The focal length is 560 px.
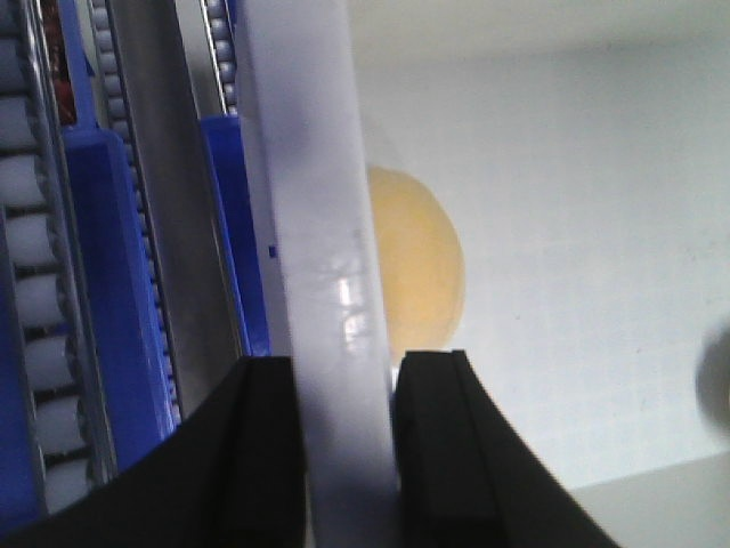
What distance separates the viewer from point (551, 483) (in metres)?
0.07

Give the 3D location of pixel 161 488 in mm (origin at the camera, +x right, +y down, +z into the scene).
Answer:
(-24, 30, 72)

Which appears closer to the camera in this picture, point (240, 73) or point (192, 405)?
point (240, 73)

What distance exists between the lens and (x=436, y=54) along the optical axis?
0.31 meters

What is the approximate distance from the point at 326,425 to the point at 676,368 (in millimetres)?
335

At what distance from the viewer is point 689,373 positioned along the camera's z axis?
34.9 cm

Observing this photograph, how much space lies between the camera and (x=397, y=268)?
26.2 centimetres

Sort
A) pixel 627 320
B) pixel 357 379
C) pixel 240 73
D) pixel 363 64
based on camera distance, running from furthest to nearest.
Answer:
pixel 627 320
pixel 363 64
pixel 240 73
pixel 357 379

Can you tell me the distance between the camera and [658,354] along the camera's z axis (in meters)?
0.35

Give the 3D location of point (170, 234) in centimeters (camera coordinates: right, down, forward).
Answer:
(-10.2, -0.9, 32.0)

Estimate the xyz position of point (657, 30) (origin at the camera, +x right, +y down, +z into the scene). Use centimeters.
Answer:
(17.4, -12.5, 32.2)

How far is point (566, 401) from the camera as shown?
1.101ft

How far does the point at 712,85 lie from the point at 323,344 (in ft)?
1.22

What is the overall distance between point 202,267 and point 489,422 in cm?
25.7

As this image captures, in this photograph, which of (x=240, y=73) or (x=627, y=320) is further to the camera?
(x=627, y=320)

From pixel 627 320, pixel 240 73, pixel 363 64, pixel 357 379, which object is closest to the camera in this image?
pixel 357 379

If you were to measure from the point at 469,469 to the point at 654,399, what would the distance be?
32.2 cm

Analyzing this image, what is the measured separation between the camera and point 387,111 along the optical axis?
31.5cm

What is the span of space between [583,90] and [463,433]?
31.0 centimetres

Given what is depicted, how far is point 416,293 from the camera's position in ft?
0.88

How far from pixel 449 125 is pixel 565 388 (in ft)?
0.56

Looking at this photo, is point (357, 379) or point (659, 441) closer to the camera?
point (357, 379)

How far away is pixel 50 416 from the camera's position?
32.0cm
